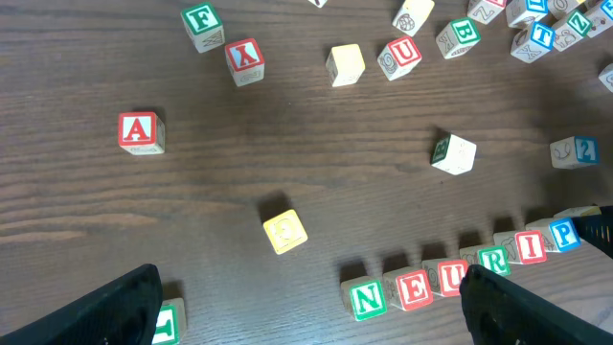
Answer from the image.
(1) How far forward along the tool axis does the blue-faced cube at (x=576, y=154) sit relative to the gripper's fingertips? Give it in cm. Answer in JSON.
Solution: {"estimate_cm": 24.3}
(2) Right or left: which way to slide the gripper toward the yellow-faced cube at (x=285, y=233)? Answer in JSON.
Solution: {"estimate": "left"}
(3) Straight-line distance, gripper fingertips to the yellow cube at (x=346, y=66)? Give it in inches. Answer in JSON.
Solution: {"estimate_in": 10.3}
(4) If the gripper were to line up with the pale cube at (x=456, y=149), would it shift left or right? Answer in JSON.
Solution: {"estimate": "right"}
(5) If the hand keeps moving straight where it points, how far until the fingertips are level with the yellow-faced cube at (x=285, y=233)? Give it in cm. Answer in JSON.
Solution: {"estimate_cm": 14.9}
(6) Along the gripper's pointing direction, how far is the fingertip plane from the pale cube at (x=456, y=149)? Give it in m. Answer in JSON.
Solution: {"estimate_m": 0.223}
